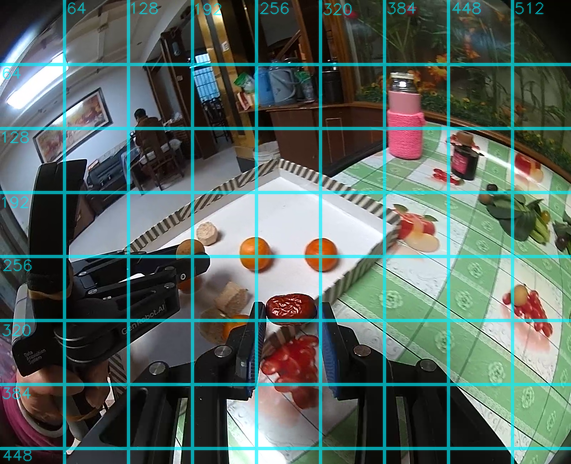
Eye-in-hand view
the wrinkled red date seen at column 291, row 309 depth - 0.4 feet
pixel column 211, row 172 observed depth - 8.7 feet
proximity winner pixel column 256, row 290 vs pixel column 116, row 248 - pixel column 256, row 290
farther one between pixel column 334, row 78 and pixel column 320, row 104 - pixel column 320, row 104
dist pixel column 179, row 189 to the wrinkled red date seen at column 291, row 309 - 9.4 feet
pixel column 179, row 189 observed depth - 8.2 feet
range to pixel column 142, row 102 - 9.9 feet
